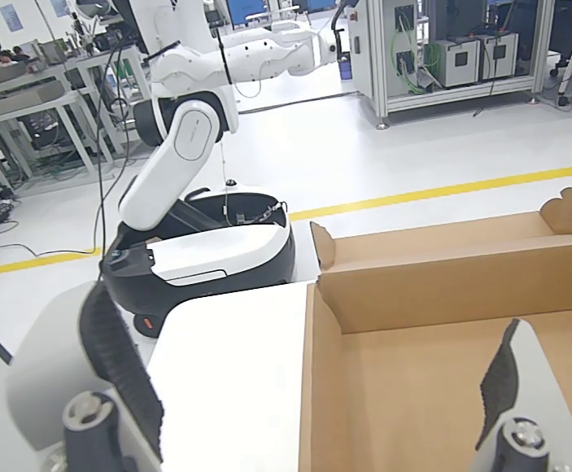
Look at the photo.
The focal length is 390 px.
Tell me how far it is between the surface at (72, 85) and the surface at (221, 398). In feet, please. 12.5
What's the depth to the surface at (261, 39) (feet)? 3.6
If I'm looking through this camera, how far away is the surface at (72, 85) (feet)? 11.4
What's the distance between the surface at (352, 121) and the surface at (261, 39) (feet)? 7.3
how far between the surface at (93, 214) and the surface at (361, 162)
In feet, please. 6.1
